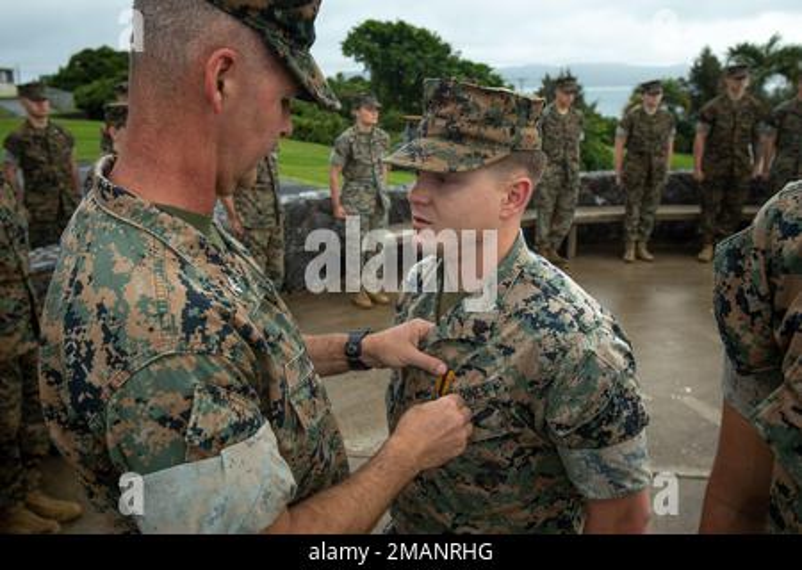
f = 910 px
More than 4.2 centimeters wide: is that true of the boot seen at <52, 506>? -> Yes.
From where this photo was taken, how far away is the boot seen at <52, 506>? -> 4.464 meters.
